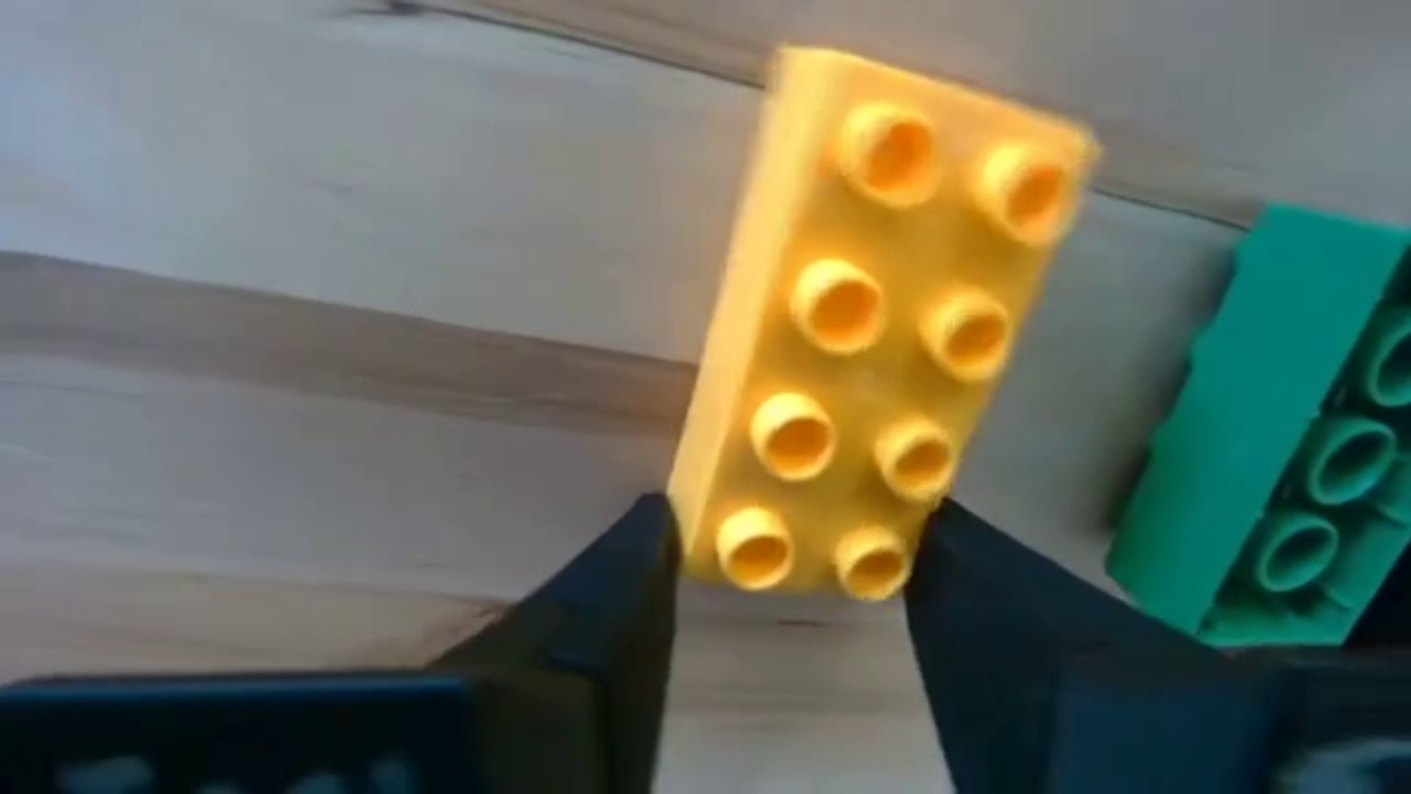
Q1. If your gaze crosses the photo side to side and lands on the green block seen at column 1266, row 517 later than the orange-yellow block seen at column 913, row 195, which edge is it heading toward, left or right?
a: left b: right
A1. b

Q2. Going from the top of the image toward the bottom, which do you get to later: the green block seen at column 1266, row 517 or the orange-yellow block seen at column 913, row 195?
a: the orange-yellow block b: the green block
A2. b

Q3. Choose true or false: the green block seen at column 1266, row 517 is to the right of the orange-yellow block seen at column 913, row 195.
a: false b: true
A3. b

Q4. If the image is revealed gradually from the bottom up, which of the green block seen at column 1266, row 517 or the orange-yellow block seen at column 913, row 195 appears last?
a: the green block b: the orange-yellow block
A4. b

